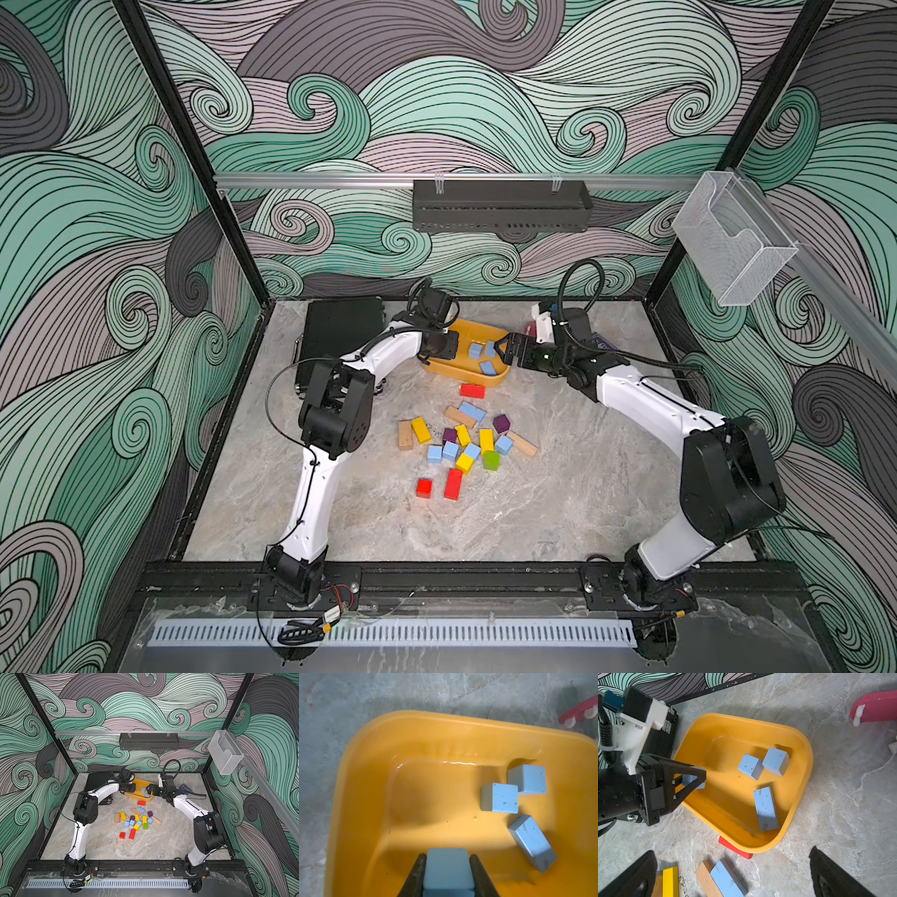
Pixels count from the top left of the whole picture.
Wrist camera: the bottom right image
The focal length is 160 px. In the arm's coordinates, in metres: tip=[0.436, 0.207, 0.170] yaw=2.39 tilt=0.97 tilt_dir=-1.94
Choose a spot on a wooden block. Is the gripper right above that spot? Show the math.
Wooden block: at (710, 882)
Going straight down, the gripper lands at: (784, 850)
Offset right in the picture ≈ -0.121 m
Offset up in the picture ≈ -0.048 m
Picture right, in the arm's axes = (cos(yaw), sin(yaw)) = (cos(2.39), sin(2.39)) = (-0.731, 0.683)
Picture up, in the arm's axes = (-sin(yaw), cos(yaw)) = (-0.683, -0.731)
Move = offset right × picture right + offset up × picture up = -0.121 × (-0.731, 0.683) + (-0.048) × (-0.683, -0.731) = (0.121, -0.048) m
New position = tip + move = (0.436, 0.207) + (0.121, -0.048) = (0.557, 0.159) m
Distance to move = √(0.121² + (-0.048)²) = 0.130 m
Lined up (within 0.02 m)? 0.130 ≥ 0.02, so no
